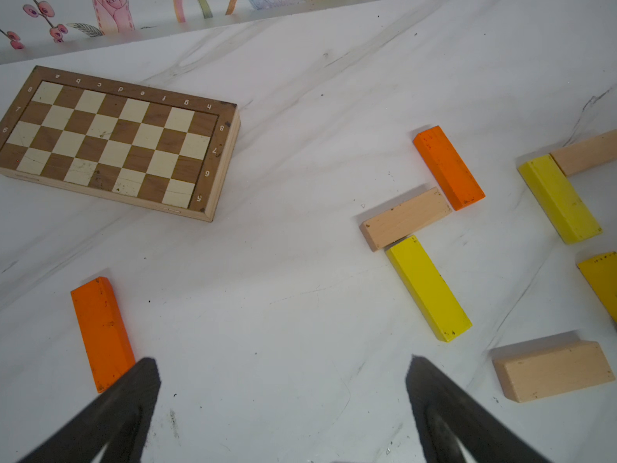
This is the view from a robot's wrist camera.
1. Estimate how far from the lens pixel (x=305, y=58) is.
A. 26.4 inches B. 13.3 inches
B
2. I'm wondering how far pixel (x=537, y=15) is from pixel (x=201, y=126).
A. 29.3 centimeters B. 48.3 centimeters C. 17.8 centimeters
B
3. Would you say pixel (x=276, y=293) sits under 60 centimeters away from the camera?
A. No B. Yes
B
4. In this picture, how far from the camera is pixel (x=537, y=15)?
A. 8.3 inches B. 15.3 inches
B
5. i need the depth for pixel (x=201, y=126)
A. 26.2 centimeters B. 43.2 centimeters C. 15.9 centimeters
A
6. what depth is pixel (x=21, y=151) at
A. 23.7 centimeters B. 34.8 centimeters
A
